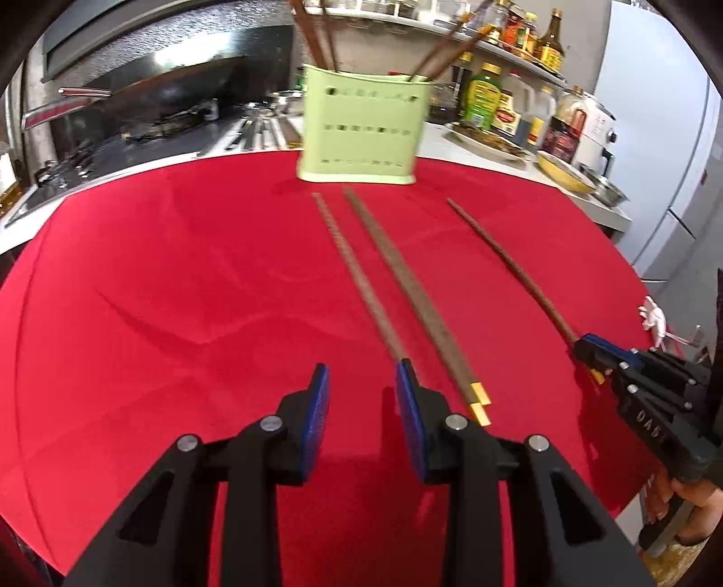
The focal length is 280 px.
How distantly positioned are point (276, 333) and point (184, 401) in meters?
0.071

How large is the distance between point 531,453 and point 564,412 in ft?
0.433

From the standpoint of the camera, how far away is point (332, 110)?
232 mm

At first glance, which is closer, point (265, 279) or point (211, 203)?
point (265, 279)

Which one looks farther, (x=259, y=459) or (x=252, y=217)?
(x=252, y=217)

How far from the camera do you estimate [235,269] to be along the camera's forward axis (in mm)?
193

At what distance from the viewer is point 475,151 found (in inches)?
19.39

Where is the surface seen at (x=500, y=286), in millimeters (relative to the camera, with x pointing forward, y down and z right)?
(218, -16, 120)

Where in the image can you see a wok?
(149, 104)

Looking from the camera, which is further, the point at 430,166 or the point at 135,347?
the point at 430,166

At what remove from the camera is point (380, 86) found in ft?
0.712

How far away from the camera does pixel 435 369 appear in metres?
0.161

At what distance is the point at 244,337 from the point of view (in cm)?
15.9

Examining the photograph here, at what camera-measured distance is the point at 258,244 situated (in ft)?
0.701

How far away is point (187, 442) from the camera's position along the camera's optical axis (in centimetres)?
6.3

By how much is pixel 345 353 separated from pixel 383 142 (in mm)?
238

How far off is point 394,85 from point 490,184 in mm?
226

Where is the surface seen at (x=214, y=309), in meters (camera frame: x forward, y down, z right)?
(0.168, 0.004, -0.098)
